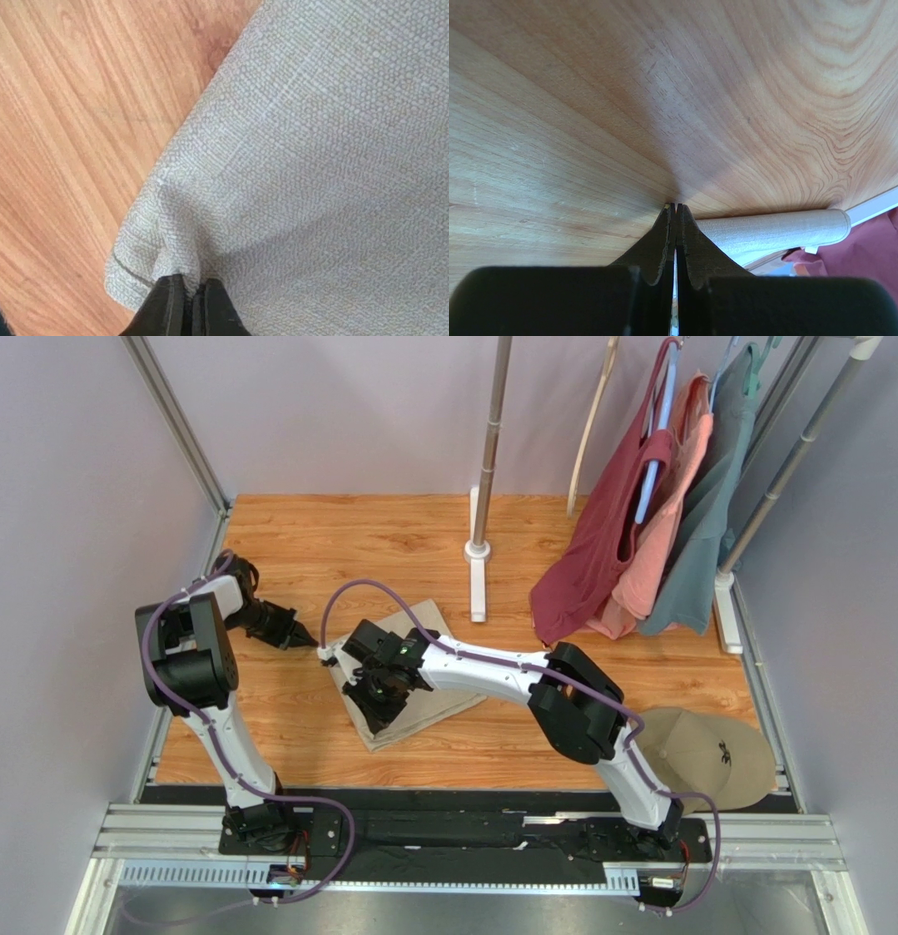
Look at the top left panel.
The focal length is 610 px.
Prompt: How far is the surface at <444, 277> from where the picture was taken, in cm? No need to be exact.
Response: 15 centimeters.

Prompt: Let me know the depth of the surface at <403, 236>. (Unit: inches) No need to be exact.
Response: 6 inches.

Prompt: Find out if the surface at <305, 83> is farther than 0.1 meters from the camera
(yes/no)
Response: yes

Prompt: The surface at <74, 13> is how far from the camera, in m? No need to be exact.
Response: Roughly 0.16 meters from the viewpoint.

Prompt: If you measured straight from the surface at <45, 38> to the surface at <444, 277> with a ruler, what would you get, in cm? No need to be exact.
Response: Looks like 12 centimeters.

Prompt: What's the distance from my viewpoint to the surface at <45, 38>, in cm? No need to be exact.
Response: Roughly 17 centimeters.

